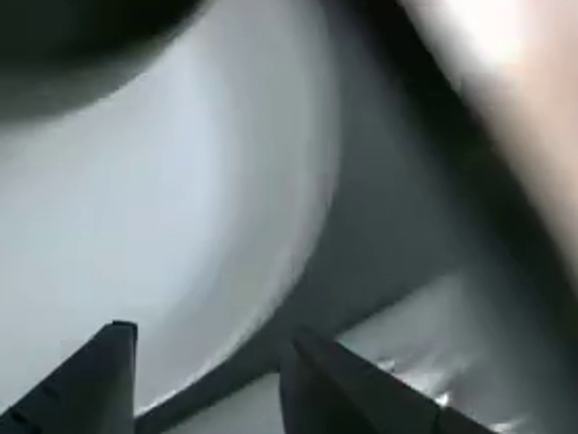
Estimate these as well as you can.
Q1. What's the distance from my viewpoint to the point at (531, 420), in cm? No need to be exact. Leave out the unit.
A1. 27

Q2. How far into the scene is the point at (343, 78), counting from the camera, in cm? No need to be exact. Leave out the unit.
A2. 30

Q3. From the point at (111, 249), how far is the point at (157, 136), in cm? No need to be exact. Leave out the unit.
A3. 5

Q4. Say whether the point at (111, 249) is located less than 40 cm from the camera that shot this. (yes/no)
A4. Yes

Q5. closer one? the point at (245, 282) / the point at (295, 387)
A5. point at (295, 387)

